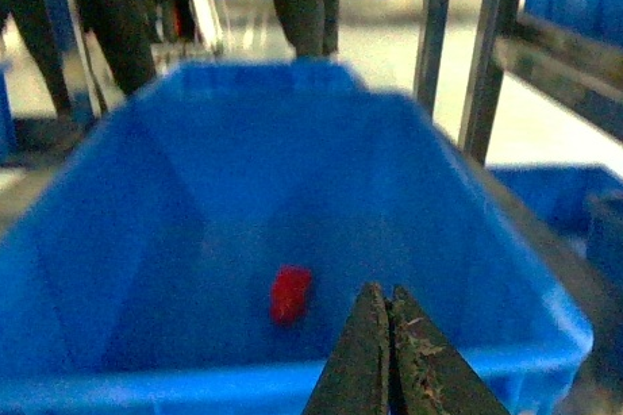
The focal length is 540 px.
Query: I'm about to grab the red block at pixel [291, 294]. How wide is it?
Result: 38 mm.
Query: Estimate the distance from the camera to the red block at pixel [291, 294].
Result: 518 mm.
